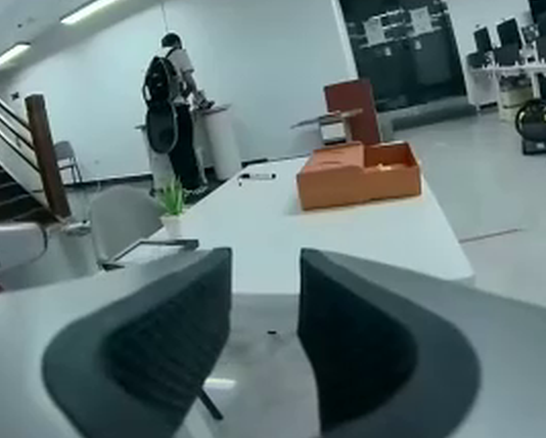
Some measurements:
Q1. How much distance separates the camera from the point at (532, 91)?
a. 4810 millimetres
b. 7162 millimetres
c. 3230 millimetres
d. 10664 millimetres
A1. c

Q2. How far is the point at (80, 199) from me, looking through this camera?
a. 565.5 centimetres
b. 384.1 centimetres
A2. b

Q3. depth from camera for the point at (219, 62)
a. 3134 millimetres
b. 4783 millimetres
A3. a

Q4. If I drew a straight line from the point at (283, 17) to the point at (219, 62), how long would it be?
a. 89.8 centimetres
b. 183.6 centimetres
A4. a

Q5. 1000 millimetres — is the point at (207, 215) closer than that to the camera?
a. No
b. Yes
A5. b

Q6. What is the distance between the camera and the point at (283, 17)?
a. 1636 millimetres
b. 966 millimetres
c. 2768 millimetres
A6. c

